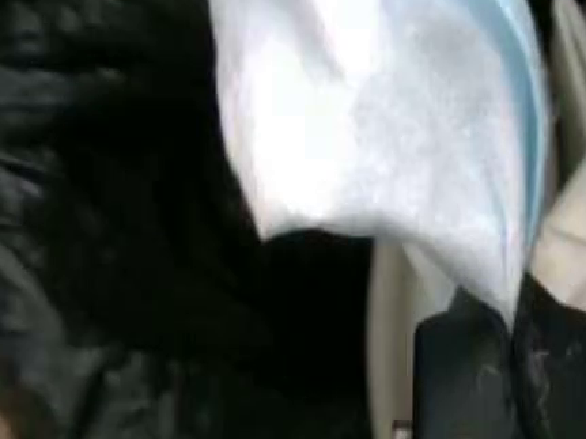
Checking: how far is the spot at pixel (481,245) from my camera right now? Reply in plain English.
It's about 114mm away.
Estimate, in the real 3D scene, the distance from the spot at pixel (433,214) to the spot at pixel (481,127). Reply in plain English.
Around 14mm, point to point.
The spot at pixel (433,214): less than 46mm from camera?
Nope
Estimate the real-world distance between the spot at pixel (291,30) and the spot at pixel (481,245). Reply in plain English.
~43mm
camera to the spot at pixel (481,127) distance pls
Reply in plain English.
Estimated at 112mm.
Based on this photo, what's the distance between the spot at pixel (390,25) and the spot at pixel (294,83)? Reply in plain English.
It comes to 18mm.
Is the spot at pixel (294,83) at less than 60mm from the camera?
Nope
